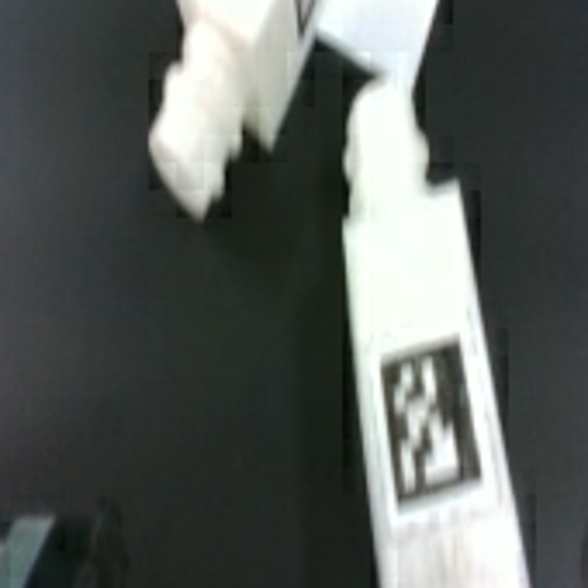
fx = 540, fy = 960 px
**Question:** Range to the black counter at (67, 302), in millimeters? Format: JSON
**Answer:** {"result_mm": 180}

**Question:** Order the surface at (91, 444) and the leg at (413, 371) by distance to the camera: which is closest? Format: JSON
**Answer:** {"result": "leg at (413, 371)"}

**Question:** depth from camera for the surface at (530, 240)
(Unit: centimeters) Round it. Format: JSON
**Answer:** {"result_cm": 16}

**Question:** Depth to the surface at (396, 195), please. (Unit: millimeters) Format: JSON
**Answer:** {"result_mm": 146}

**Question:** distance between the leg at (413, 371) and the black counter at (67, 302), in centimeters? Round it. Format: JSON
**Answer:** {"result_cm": 11}

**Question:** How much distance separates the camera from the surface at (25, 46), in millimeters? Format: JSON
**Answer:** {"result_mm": 209}

